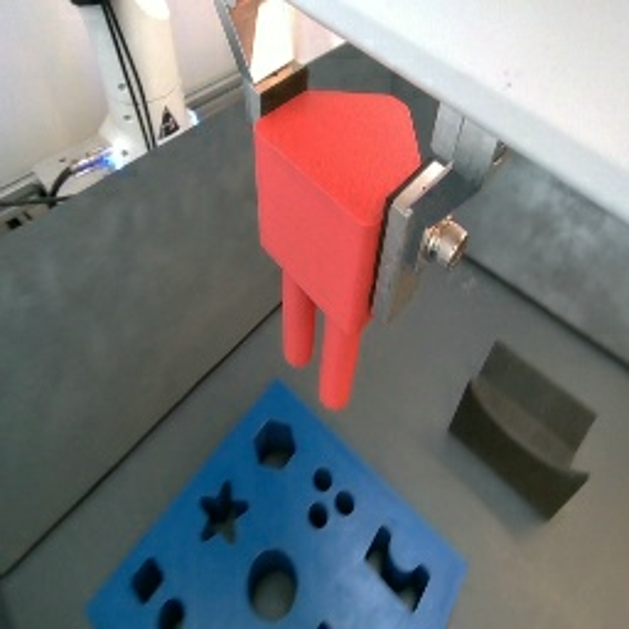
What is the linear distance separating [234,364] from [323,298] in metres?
0.380

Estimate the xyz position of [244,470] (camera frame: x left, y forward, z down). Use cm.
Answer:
(6.1, 37.3, 11.2)

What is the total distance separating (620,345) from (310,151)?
0.565 m

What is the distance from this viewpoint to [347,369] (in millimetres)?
180

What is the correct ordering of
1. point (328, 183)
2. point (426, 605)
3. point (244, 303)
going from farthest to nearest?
point (244, 303) > point (426, 605) > point (328, 183)

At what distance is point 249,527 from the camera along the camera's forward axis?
345 millimetres

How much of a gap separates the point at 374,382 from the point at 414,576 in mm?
184

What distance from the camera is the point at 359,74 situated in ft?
2.088

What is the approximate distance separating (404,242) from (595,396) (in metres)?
0.514

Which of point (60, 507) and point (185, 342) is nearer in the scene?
point (60, 507)

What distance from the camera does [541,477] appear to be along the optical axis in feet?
1.256

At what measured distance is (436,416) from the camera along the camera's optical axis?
46.4 centimetres

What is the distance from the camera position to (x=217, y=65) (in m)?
0.972

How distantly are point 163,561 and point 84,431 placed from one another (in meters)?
0.148

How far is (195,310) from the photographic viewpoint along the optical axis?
1.561ft

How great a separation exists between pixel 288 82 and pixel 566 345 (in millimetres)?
539

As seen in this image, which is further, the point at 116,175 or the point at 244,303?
the point at 244,303

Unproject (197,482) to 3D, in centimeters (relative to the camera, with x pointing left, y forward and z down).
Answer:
(10.4, 36.6, 11.9)

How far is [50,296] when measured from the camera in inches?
15.08

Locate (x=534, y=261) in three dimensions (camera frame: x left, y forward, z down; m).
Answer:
(-0.331, 0.556, -0.061)

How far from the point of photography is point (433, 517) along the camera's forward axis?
40.2 cm

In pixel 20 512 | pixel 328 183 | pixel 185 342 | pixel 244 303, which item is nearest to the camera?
pixel 328 183

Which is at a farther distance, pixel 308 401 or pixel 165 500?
pixel 308 401
